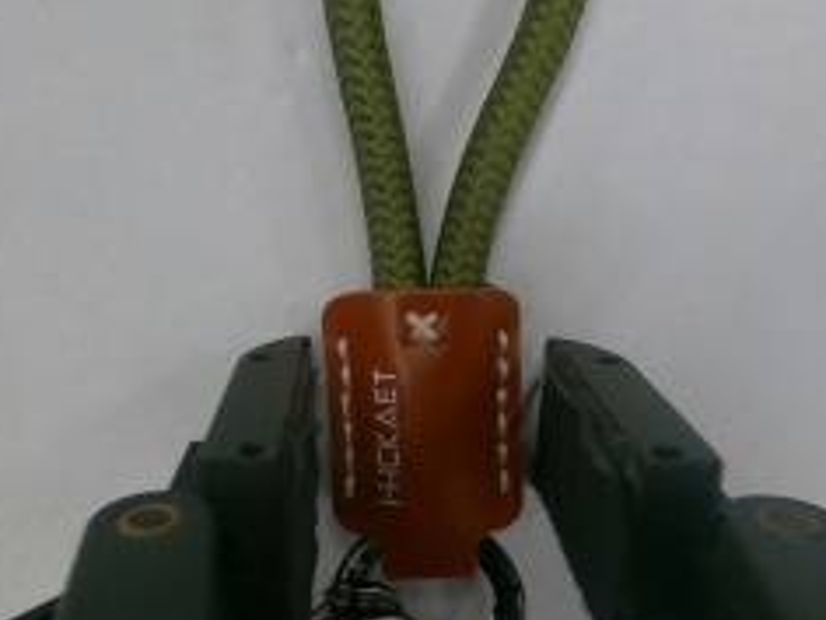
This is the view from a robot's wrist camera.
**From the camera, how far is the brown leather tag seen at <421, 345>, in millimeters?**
94 millimeters

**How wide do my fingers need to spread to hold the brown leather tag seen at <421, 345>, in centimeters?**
2.3 centimeters

